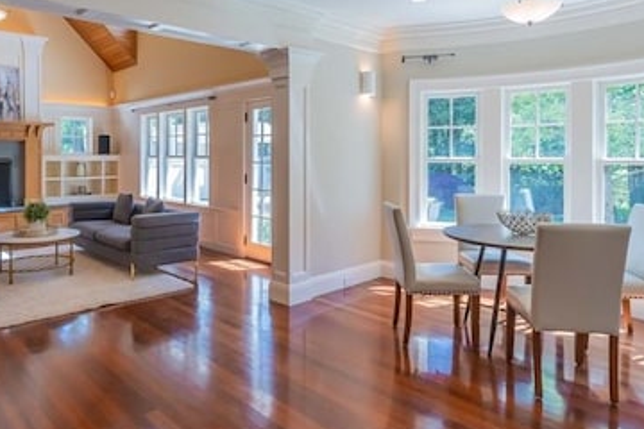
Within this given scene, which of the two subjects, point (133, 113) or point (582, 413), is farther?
point (133, 113)

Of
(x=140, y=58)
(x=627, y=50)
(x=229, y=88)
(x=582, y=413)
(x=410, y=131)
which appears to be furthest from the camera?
(x=140, y=58)

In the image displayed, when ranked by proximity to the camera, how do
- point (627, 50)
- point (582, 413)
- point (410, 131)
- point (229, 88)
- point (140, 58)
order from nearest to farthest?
point (582, 413) → point (627, 50) → point (410, 131) → point (229, 88) → point (140, 58)

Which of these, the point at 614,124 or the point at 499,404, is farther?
the point at 614,124

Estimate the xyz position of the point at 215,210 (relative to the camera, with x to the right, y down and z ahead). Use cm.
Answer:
(-152, -9, 680)

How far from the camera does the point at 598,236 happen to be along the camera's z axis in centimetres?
270

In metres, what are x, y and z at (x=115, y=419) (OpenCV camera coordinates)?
(-1.04, 1.01, 2.49)

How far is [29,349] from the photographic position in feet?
10.8

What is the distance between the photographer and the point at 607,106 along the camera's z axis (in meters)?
4.26

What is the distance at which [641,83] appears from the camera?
160 inches

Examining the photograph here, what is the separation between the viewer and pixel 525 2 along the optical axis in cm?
308

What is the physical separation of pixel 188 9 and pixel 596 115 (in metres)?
3.47

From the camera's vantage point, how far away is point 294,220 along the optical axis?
4.34 meters

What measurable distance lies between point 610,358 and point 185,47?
643 cm

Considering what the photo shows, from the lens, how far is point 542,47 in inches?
175

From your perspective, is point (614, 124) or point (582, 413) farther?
point (614, 124)

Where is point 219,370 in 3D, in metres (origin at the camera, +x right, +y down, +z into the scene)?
(-0.64, 0.94, 3.07)

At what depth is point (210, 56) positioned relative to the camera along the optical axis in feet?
21.5

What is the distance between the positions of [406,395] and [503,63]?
327 cm

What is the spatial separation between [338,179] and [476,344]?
198 cm

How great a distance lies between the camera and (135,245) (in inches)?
193

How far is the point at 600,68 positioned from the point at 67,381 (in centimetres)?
458

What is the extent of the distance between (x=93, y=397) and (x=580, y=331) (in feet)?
8.81
